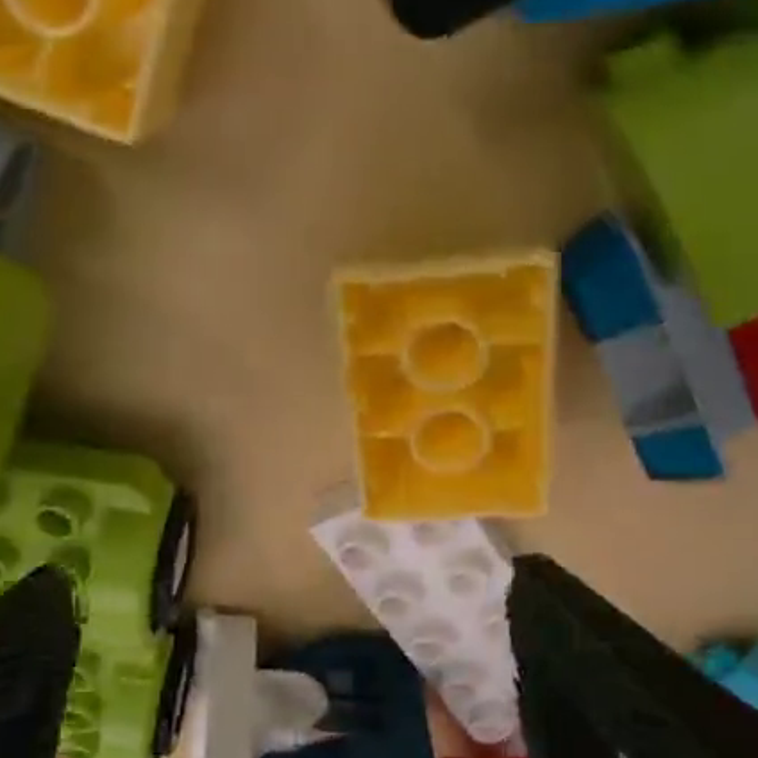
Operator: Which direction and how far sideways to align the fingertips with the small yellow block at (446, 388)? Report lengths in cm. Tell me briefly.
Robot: Best guess: 2.5 cm right.
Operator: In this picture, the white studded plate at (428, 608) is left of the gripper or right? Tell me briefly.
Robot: Right, no doubt.
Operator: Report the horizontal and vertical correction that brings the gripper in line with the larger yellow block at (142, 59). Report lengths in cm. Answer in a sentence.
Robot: Jog 2.1 cm left and 6.6 cm up.
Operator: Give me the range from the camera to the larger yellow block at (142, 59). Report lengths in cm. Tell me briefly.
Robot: Close to 9.8 cm.
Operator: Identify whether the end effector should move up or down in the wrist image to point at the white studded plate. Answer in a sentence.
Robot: That's a move down.
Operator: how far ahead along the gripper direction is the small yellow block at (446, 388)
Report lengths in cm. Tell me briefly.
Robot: Approximately 3.1 cm.
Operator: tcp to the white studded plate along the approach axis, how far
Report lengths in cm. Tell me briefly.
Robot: The white studded plate: 4.5 cm.
